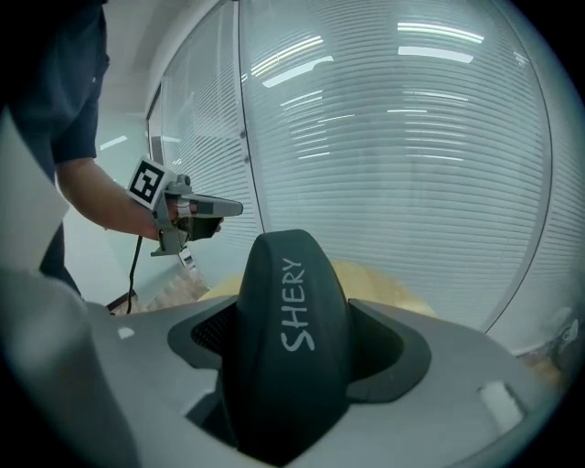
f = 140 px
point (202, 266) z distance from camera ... 1087 millimeters
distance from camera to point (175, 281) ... 1475 millimeters
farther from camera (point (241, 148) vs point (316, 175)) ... Point (241, 148)
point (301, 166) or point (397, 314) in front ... Point (397, 314)
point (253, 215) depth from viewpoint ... 553 millimeters
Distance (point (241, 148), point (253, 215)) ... 266 millimeters
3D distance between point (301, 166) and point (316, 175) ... 56 millimeters
